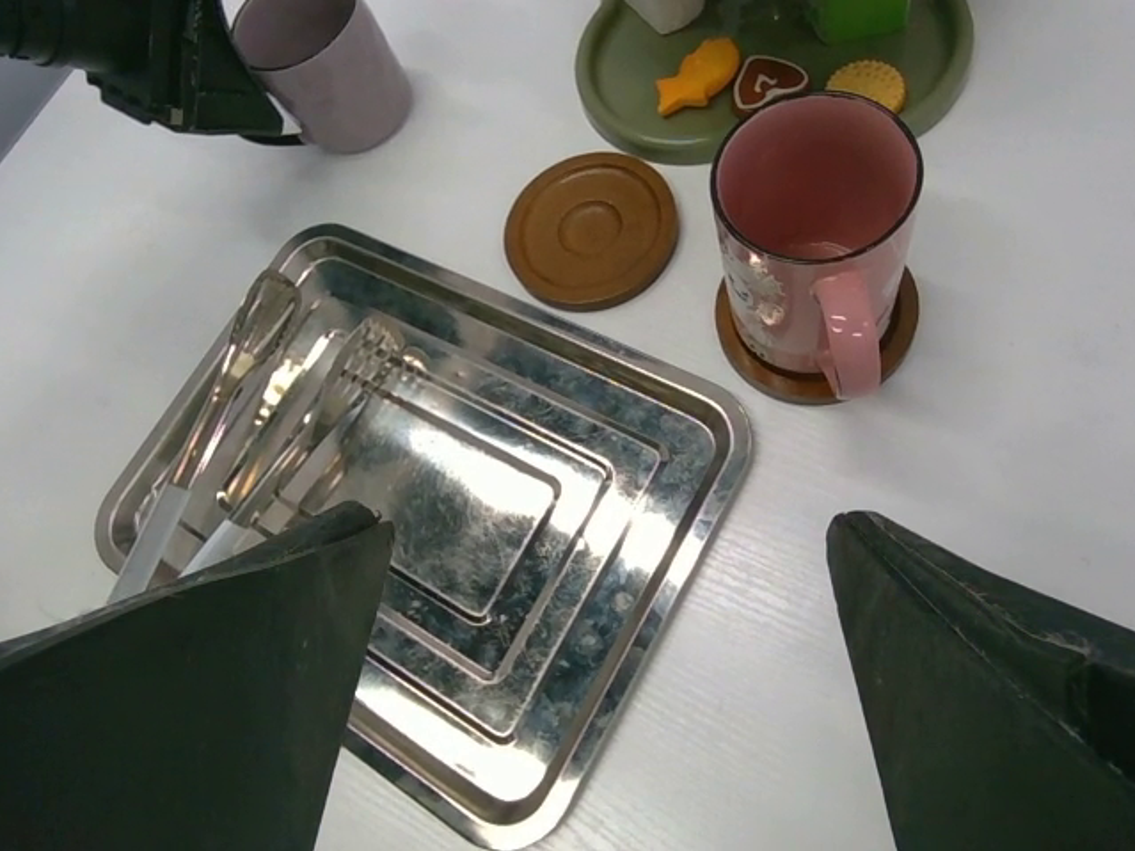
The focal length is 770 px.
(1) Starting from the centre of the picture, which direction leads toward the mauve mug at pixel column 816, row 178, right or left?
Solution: right
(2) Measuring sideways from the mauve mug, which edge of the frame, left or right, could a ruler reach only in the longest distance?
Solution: left
